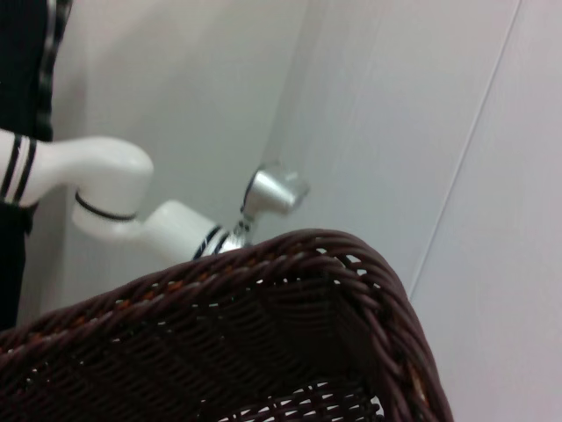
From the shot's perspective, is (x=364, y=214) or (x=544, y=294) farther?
(x=364, y=214)

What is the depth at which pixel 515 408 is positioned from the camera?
1.832ft

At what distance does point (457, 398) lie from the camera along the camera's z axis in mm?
617

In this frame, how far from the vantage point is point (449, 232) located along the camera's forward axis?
668mm

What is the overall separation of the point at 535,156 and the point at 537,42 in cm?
14.0

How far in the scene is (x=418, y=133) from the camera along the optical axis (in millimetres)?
761

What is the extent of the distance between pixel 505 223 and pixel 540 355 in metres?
0.145

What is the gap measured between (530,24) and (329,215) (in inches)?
16.11

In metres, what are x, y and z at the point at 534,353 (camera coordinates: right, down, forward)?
(0.253, 0.145, 0.550)

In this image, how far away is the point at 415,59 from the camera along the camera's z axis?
0.816 m

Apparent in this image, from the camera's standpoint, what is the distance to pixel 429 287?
0.676 metres

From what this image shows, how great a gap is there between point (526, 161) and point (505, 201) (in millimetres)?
50

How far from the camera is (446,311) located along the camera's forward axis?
0.648 m

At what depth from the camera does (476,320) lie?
612mm

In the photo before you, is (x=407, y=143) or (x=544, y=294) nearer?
(x=544, y=294)

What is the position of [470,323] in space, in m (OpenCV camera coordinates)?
(0.211, 0.129, 0.617)

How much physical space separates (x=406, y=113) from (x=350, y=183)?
0.144 meters

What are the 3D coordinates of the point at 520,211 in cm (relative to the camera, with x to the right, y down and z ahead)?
(25.6, -0.1, 58.9)

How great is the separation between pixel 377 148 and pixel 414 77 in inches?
4.63

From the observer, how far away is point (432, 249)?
0.685 metres
